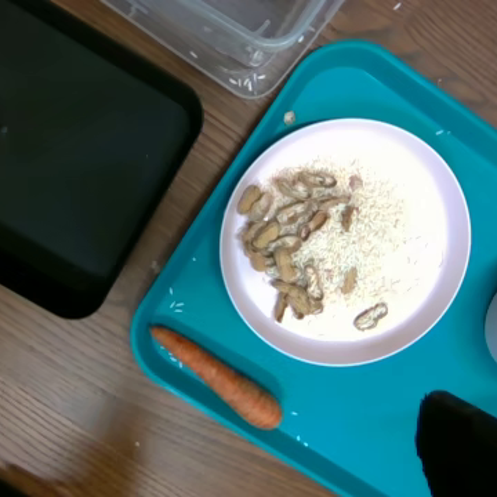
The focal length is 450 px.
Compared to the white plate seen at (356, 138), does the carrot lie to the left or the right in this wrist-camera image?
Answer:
left
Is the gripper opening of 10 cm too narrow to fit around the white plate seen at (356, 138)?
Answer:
yes
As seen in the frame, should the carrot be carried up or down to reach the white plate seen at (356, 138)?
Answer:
up
